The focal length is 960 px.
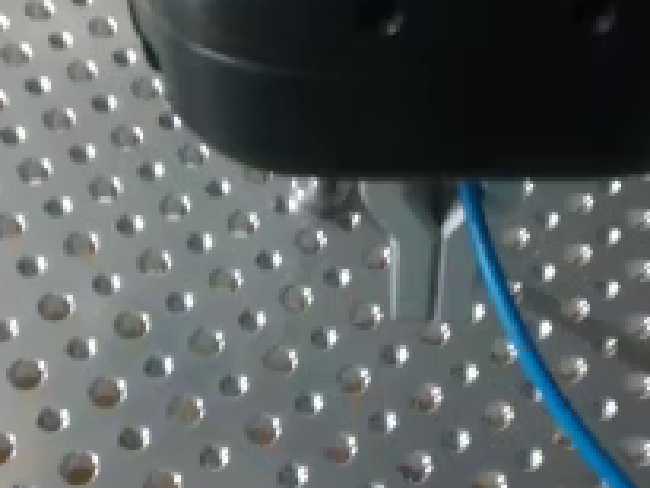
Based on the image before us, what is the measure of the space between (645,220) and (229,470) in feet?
0.511

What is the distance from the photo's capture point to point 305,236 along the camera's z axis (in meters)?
0.281

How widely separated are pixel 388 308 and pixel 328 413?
37mm

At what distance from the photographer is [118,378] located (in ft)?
0.810

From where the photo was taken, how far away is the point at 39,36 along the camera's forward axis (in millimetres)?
304

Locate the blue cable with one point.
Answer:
(562, 410)

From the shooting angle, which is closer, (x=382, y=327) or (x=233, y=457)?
(x=233, y=457)

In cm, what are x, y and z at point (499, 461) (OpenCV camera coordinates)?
(4.6, 5.7, 25.1)

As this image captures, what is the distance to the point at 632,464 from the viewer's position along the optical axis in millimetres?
257

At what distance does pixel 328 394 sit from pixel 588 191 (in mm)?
114

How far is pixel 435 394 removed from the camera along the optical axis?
0.259 meters

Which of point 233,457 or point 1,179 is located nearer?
point 233,457

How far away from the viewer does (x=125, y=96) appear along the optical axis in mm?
296

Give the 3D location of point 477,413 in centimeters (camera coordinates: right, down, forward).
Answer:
(4.1, 4.6, 25.8)

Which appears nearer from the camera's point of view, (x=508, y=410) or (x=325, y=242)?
(x=508, y=410)

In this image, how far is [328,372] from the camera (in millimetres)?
257

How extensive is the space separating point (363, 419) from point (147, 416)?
0.055 metres

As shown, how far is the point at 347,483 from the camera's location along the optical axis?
0.792ft
